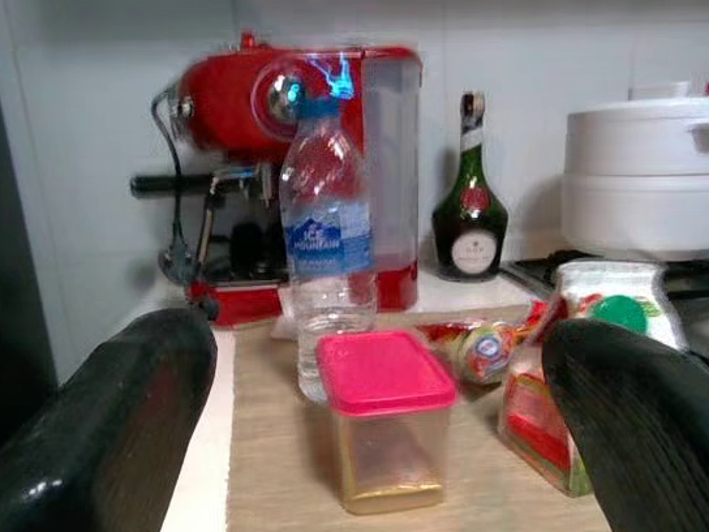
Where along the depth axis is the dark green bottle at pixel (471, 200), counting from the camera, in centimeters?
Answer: 67.4 centimeters
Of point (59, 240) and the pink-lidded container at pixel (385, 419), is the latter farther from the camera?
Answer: Nope
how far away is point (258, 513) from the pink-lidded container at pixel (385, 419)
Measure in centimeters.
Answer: 9.0 centimeters
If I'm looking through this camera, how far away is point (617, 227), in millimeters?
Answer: 592 millimeters
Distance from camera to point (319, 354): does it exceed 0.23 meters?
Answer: Yep
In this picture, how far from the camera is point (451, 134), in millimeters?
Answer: 760 millimeters
